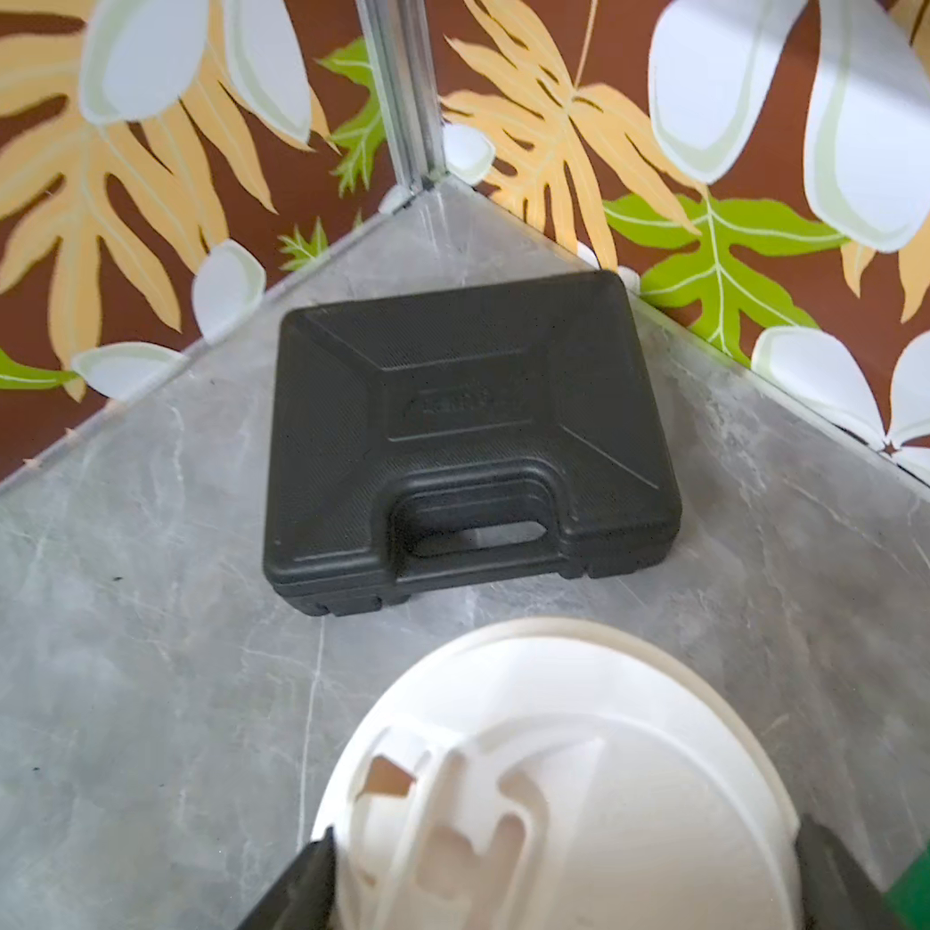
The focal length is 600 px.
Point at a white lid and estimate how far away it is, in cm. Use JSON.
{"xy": [558, 807], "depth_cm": 9.6}
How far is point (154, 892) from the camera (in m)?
0.312
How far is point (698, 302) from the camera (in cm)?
46.5
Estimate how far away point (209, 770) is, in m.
0.336
